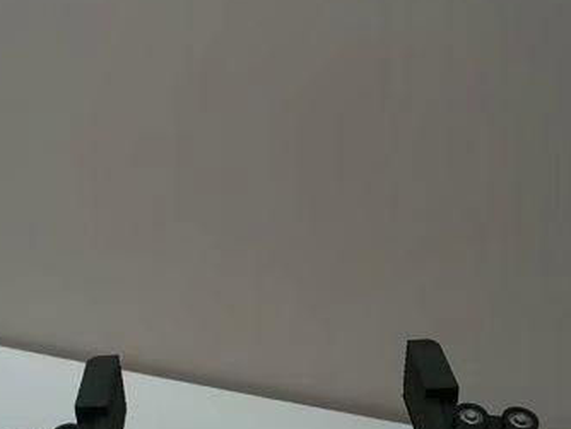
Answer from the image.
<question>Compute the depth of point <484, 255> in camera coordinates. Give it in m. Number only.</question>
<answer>0.415</answer>
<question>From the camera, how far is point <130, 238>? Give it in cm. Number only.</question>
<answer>45.7</answer>
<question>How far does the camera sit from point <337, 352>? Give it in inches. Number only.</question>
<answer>18.3</answer>
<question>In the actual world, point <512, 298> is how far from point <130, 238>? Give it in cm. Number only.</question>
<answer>25.1</answer>
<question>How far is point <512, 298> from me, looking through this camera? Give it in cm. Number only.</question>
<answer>42.6</answer>
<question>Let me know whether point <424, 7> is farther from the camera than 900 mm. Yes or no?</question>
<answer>no</answer>
